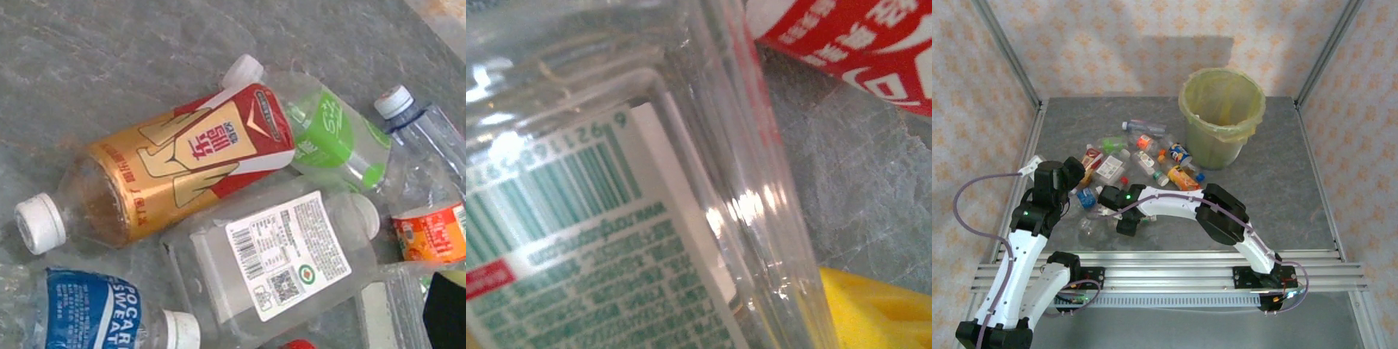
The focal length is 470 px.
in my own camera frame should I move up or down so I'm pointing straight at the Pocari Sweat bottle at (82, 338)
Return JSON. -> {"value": "down"}
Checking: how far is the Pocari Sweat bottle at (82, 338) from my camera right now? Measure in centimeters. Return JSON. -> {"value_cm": 22.0}
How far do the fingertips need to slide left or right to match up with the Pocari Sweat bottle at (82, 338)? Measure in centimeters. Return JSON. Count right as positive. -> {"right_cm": -5.2}
